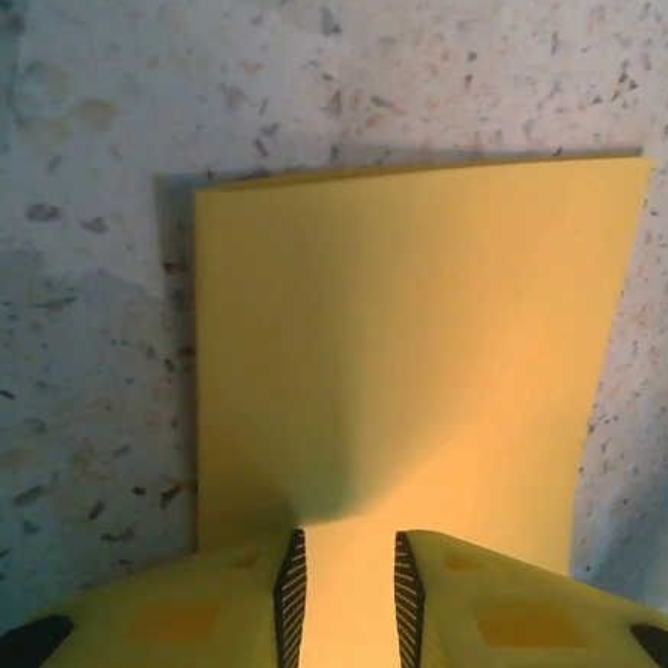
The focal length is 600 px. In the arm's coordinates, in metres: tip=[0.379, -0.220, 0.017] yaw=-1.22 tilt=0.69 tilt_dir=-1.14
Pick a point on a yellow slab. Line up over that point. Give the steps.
Yellow slab: at (405, 324)
Where the gripper would land: (336, 544)
Offset right in the picture ≈ 0.012 m
Offset up in the picture ≈ 0.035 m
Picture right, in the arm's axes = (cos(yaw), sin(yaw)) = (cos(-1.22), sin(-1.22)) = (0.344, -0.939)
Picture up, in the arm's axes = (-sin(yaw), cos(yaw)) = (0.939, 0.344)
Move = offset right * picture right + offset up * picture up = 0.012 * (0.344, -0.939) + 0.035 * (0.939, 0.344) = (0.037, 0.001) m
Goal = tip + move = (0.379, -0.220) + (0.037, 0.001) = (0.416, -0.219) m
Length of the move = sqrt(0.037^2 + 0.001^2) = 0.037 m
Lined up to begin with (within 0.02 m)? 0.037 >= 0.02, so no
